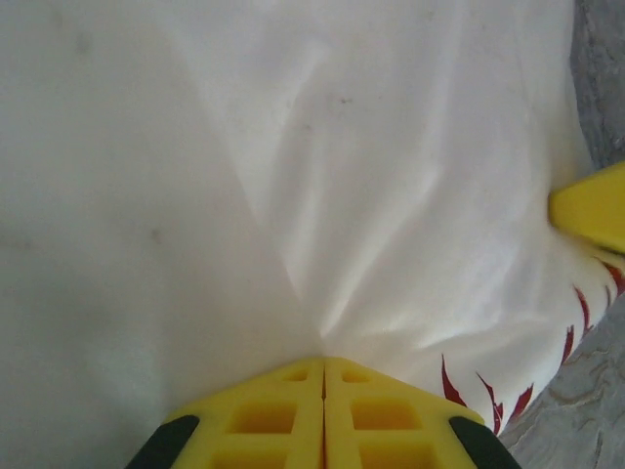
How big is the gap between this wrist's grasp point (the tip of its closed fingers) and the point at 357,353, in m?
0.012

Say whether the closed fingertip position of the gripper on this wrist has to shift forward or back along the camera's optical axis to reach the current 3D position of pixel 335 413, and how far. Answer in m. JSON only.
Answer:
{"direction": "back", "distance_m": 0.028}

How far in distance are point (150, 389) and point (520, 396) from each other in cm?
11.9

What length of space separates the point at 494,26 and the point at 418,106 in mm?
75

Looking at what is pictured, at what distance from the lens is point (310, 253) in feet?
0.306

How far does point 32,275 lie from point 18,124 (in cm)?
2.7

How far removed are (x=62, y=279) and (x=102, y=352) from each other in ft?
0.049

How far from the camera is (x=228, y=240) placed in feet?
0.277

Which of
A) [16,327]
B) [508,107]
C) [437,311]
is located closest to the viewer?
[16,327]

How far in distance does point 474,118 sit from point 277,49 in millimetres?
88

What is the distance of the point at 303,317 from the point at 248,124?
0.048m

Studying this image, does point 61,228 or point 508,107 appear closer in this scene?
point 61,228

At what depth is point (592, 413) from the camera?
0.178m

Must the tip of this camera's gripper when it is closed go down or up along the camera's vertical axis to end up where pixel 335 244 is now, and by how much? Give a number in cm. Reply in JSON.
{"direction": "up", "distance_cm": 3.3}

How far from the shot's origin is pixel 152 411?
73 mm

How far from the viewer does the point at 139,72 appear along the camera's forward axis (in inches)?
3.12

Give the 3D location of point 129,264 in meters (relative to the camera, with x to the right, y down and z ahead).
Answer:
(-0.037, 0.006, 0.074)

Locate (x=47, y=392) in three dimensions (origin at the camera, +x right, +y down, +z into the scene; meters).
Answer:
(-0.046, 0.027, 0.065)

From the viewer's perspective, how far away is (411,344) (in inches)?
4.28

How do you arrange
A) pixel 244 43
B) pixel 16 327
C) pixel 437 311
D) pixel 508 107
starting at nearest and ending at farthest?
pixel 16 327 → pixel 244 43 → pixel 437 311 → pixel 508 107

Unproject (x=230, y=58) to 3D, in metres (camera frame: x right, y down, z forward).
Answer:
(-0.021, -0.042, 0.091)

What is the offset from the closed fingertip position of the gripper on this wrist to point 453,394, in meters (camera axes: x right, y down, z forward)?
(0.039, 0.012, 0.019)

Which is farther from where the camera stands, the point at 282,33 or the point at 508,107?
the point at 508,107

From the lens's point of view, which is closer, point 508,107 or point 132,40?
point 132,40

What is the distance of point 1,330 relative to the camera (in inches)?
2.47

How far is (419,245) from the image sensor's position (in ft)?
0.374

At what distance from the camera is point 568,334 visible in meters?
0.154
